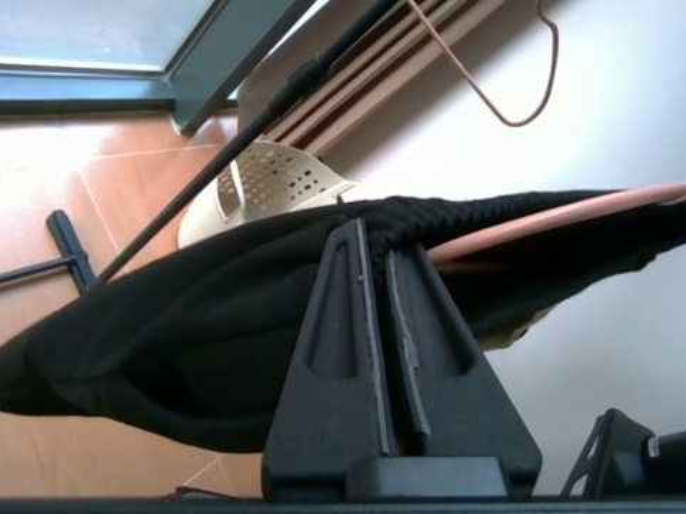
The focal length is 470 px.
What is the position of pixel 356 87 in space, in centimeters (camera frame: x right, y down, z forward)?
(3.8, -48.5, 132.4)

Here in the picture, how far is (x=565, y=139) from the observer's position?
130.7cm

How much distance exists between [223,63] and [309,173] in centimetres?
37.5

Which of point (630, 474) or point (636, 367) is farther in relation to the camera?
point (636, 367)

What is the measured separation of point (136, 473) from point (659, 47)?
1.599 metres

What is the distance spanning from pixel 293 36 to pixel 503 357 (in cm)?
116.8

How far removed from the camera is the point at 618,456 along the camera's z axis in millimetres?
537

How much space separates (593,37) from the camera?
1.190 meters

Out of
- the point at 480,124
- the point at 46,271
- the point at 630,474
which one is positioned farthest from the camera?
the point at 480,124

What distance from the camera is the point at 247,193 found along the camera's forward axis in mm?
1418

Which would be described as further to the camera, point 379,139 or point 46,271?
point 379,139

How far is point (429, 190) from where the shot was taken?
1587 millimetres

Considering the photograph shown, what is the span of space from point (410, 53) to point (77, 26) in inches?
32.49

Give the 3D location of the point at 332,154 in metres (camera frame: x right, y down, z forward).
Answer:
(-0.041, -0.382, 1.731)

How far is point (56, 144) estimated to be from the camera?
3.589ft

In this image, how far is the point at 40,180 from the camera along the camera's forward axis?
1.047m

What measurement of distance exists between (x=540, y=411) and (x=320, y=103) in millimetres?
1179

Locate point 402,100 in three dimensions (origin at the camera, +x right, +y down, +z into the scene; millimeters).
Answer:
(194, -517, 1530)

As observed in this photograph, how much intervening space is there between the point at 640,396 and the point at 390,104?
1.148m

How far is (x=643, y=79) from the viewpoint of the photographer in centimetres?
116.0

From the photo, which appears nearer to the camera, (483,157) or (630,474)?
(630,474)

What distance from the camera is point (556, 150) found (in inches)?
52.28

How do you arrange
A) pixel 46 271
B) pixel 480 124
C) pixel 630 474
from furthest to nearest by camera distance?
1. pixel 480 124
2. pixel 46 271
3. pixel 630 474
